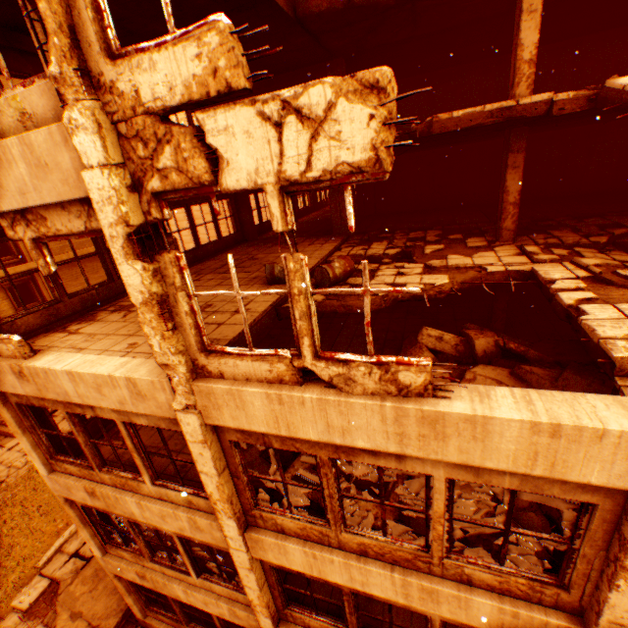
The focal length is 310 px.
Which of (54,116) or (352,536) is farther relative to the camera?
(352,536)

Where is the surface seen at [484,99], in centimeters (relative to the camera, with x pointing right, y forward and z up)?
(725, 1338, 913)

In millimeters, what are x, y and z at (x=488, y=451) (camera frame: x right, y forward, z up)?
(1690, 3047, -1338)

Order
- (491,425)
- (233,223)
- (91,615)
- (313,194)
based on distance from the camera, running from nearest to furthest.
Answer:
(491,425), (91,615), (233,223), (313,194)

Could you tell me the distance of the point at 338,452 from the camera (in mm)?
3902

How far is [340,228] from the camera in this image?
41.3 feet

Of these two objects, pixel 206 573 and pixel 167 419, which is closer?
pixel 167 419

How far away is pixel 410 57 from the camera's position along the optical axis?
11117 millimetres

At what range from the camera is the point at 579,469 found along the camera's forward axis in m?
2.82

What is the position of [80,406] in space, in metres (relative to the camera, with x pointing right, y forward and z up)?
(-4.06, 5.47, -1.61)

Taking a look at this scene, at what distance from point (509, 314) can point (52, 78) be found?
12.4 m

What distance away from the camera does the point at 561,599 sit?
3.73 m

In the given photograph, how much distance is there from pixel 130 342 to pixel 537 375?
756cm

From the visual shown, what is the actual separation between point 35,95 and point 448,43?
12.2 metres

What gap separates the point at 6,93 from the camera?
3.31m

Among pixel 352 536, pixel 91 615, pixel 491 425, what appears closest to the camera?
pixel 491 425

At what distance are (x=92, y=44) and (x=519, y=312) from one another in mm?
12482

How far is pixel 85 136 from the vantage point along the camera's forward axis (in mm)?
2920

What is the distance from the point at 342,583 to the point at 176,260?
212 inches

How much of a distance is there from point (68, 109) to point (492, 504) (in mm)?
7161

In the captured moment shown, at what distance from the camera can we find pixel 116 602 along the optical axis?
9.73 metres

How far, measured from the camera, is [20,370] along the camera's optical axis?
5363 mm

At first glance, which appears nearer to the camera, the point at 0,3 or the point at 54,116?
the point at 54,116
